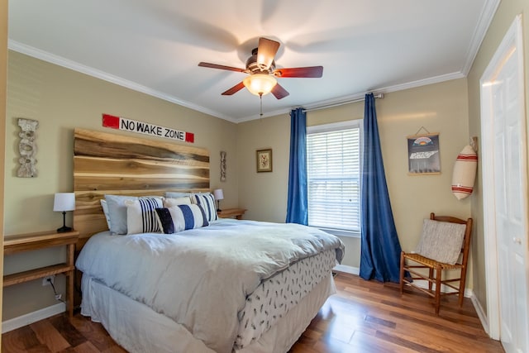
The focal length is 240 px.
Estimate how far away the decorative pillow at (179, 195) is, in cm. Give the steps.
Edge pixels: (164, 194), (190, 195)
Actual size: about 34.7 cm
Size in pixels = sqrt((190 - 164)^2 + (195 - 194)^2) = 26 px
Distance from the camera = focal length * actual size / size in pixels = 240 * 34.7 / 26 = 320.3 cm
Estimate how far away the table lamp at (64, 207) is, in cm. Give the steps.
Edge pixels: (64, 192), (64, 232)
Actual size: about 37.9 cm
Size in pixels = 232 - 192 = 40 px
Distance from the camera = focal length * actual size / size in pixels = 240 * 37.9 / 40 = 227.4 cm
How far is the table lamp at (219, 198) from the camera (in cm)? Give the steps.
Edge pixels: (215, 188), (220, 211)
Actual size: about 38.0 cm
Size in pixels = sqrt((220 - 215)^2 + (211 - 188)^2) = 24 px
Distance from the camera = focal length * actual size / size in pixels = 240 * 38.0 / 24 = 380.0 cm
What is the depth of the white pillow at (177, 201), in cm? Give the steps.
Edge pixels: (163, 203), (190, 199)
Actual size: about 33.1 cm
Size in pixels = sqrt((190 - 163)^2 + (203 - 199)^2) = 27 px
Distance from the camera = focal length * actual size / size in pixels = 240 * 33.1 / 27 = 294.2 cm
